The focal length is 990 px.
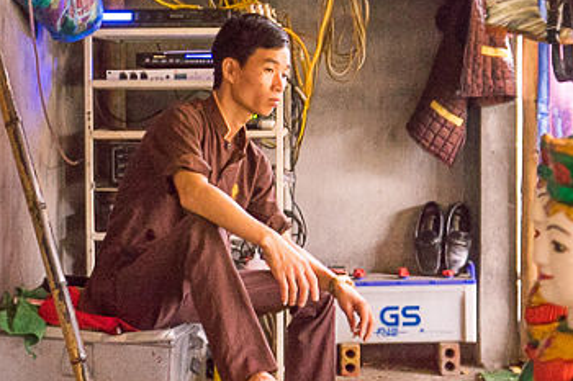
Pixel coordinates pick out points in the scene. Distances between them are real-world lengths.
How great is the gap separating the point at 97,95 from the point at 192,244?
211 cm

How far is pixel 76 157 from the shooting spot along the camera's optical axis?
191 inches

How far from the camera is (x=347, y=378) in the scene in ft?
16.0

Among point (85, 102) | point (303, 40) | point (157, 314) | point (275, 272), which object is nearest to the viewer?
point (275, 272)

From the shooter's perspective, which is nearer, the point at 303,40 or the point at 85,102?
the point at 85,102

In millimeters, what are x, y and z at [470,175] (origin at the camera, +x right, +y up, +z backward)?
(962, 77, -5161)

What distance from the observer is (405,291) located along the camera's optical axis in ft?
16.0

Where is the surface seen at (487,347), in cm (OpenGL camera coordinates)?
(102, -80, -503)

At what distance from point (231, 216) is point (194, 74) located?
5.55ft

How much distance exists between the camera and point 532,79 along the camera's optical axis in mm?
4844

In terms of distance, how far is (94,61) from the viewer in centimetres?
476

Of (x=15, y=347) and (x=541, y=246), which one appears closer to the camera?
(x=541, y=246)

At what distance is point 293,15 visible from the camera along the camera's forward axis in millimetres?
5120

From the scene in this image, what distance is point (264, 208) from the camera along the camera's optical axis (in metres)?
3.37

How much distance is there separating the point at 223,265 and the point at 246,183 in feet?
2.05

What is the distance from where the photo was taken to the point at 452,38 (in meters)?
4.85

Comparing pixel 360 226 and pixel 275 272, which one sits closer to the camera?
pixel 275 272

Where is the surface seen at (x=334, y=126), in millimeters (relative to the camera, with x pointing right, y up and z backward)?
(254, 335, -5199)

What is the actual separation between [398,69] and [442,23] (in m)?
0.34

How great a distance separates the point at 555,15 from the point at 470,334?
223cm

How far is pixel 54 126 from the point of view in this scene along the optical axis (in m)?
4.51

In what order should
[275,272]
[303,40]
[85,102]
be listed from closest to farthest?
1. [275,272]
2. [85,102]
3. [303,40]

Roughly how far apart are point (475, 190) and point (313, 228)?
866mm
